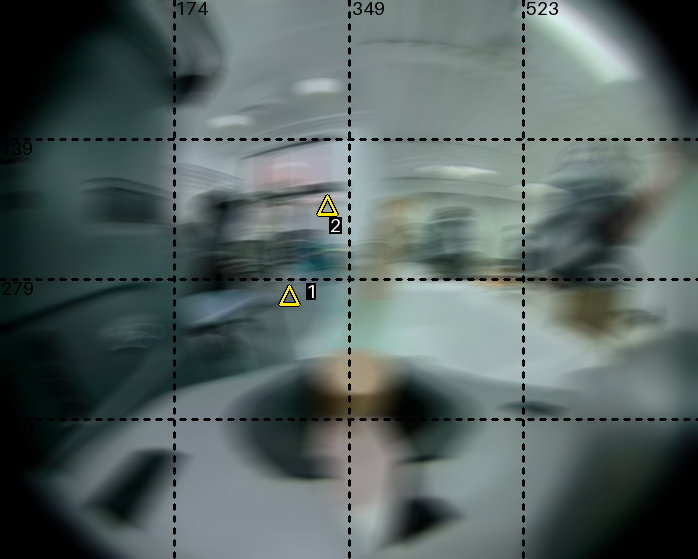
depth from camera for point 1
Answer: 2.11 m
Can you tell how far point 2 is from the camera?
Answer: 4.83 m
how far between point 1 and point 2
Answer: 3.67 m
